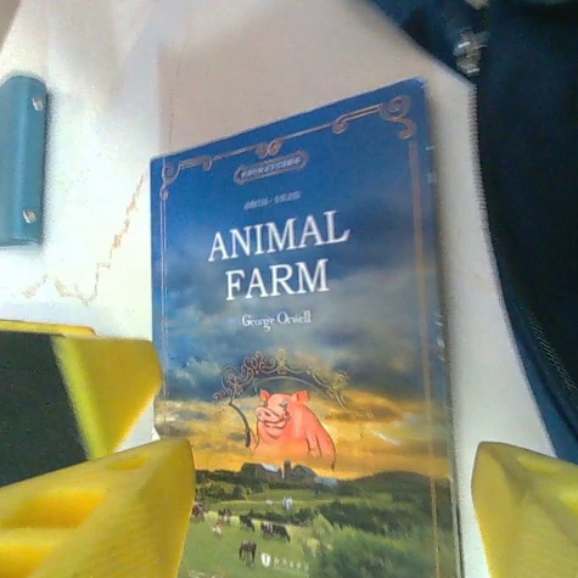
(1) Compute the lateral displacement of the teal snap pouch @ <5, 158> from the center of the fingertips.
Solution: left by 21.0 centimetres
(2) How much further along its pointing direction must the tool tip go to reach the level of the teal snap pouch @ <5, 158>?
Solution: 23.7 centimetres
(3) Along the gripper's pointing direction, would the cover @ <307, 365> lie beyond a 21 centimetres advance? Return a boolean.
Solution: false
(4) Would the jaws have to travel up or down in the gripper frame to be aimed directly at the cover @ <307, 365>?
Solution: down
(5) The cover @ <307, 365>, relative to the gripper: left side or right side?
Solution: left
